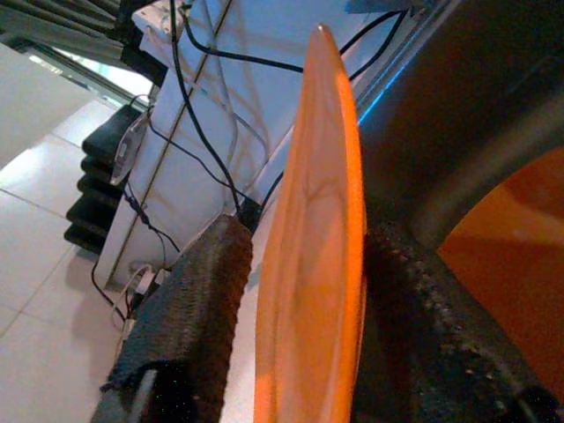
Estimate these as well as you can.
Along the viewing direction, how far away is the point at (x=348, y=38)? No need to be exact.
45 cm from the camera.
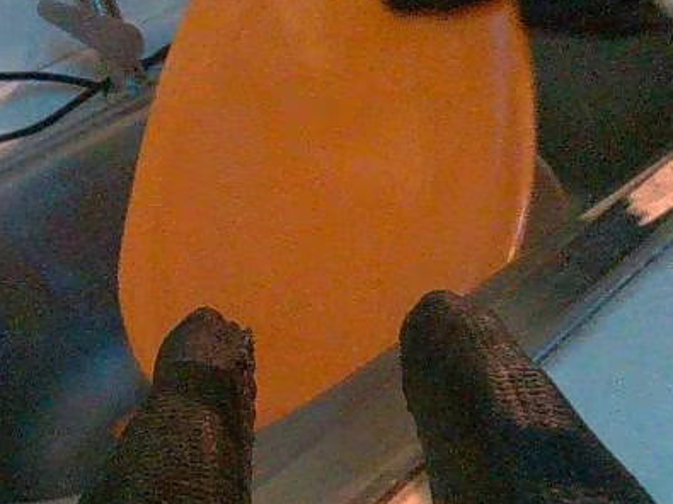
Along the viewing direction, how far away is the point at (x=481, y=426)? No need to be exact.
7 cm from the camera.
